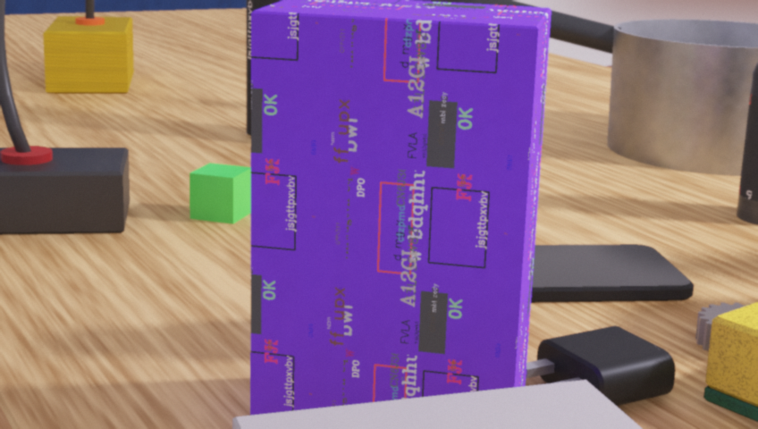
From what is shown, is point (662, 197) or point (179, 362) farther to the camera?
point (662, 197)

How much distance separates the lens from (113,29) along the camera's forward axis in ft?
3.697

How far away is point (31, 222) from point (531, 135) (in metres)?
0.385

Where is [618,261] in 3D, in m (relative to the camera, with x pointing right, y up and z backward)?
(0.130, -0.026, -0.661)

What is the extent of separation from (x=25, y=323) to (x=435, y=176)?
0.809ft

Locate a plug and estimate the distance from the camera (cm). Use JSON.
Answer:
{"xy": [606, 364], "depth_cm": 49.2}

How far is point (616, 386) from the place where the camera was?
489mm

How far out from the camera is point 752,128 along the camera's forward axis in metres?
0.763

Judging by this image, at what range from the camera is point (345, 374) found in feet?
1.464

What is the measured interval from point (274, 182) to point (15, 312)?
211 mm

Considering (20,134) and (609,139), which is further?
(609,139)

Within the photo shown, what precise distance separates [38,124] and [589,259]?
521mm

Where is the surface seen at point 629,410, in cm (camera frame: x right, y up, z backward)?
(10.3, -8.0, -49.7)

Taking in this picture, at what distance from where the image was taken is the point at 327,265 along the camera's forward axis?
0.436 m

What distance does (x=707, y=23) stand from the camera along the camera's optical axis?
3.367 feet

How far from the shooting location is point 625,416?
1.149 feet

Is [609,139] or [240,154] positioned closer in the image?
[240,154]

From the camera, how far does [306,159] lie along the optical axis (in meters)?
0.427
